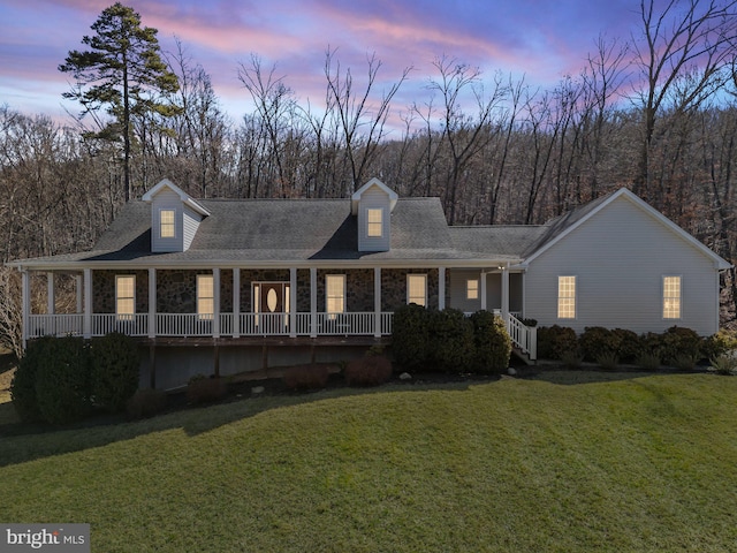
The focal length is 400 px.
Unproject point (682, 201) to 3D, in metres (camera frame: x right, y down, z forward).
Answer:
(19.35, -4.65, 24.55)

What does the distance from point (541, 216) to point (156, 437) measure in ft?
99.9

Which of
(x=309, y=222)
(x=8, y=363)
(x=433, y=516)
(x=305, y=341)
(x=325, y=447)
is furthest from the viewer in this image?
(x=8, y=363)

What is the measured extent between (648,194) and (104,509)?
27.4 m

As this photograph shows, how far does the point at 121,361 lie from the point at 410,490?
9.94 m

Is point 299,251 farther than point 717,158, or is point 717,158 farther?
point 717,158

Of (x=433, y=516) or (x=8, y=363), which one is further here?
(x=8, y=363)

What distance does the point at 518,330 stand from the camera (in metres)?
14.6

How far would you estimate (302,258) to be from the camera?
13.6 m

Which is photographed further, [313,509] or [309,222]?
[309,222]

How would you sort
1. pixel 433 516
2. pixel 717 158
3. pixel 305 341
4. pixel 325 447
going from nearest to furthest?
pixel 433 516 → pixel 325 447 → pixel 305 341 → pixel 717 158

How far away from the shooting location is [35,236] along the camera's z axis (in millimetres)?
26344

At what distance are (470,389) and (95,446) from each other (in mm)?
9324

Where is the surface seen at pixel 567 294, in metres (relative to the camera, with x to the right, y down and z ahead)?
(7.67, 0.69, 15.38)

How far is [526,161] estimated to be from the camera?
33.2 meters

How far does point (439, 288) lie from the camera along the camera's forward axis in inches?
554

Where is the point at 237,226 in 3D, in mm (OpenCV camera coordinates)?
(-5382, -2063, 16391)

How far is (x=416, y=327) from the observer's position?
12.4m

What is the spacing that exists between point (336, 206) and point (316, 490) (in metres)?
12.6

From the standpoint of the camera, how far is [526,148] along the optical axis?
33000 millimetres

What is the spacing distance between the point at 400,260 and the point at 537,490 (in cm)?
783

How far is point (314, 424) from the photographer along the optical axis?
9078 mm

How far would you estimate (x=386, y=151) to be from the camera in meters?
35.7
